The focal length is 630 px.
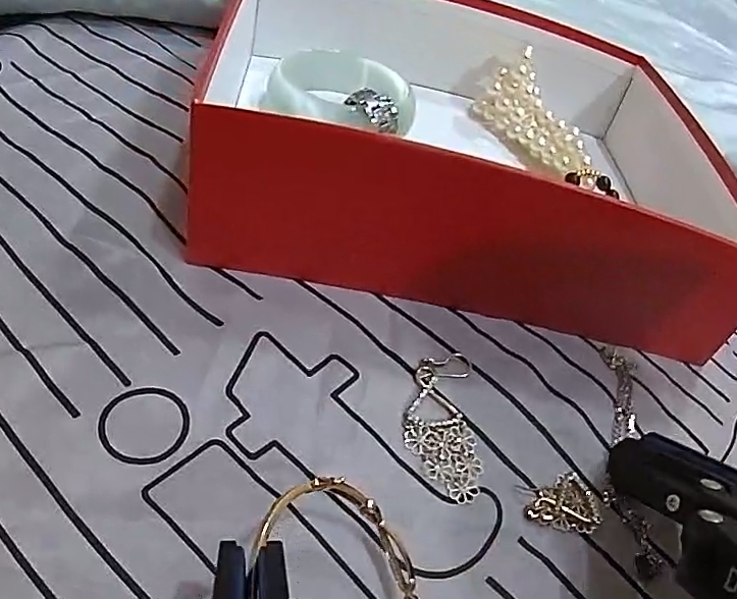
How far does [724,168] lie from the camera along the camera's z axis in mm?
261

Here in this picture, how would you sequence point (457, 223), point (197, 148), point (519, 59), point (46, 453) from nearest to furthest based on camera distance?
point (46, 453)
point (197, 148)
point (457, 223)
point (519, 59)

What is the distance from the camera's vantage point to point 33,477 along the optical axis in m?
0.147

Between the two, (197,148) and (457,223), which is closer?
(197,148)

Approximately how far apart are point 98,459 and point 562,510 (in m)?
0.143

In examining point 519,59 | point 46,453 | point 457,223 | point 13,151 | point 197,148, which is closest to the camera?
point 46,453

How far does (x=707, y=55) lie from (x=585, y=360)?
50.4cm

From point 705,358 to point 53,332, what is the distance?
0.262 meters

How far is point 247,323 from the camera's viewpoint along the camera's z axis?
0.203m

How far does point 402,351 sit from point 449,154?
6.9 centimetres

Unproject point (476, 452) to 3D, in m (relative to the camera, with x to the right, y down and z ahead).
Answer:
(0.035, 0.047, 0.194)

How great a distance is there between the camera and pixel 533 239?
0.681 ft

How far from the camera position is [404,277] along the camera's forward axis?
22.2 cm

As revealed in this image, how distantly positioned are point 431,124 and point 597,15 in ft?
0.897

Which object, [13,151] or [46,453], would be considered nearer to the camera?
[46,453]

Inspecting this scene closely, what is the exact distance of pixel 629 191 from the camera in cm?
34.2

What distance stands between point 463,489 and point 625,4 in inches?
22.48

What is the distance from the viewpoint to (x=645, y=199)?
1.068ft

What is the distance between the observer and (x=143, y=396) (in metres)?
0.174

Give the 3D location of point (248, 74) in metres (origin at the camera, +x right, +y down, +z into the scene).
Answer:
(-0.060, -0.122, 0.319)

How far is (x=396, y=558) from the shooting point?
0.163 m

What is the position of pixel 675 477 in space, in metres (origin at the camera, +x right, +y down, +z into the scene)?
(0.096, 0.050, 0.171)
